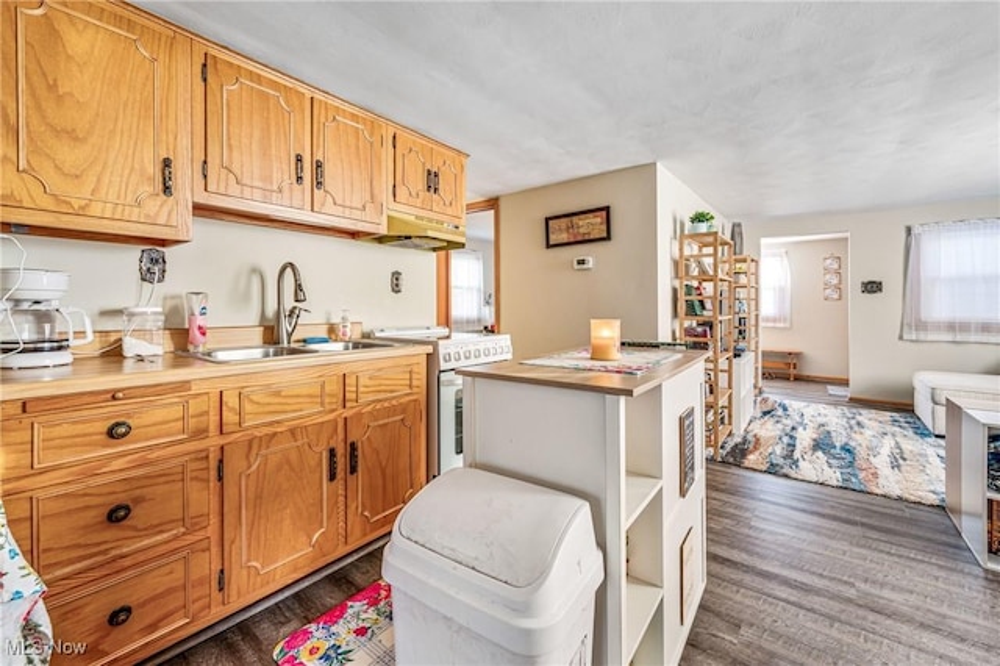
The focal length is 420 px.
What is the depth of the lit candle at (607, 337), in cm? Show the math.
Edges: (605, 318), (605, 360)
True size: about 14.7 cm
Size in pixels = 360 - 318 = 42 px
Depth = focal length * true size / size in pixels = 420 * 14.7 / 42 = 147.0 cm
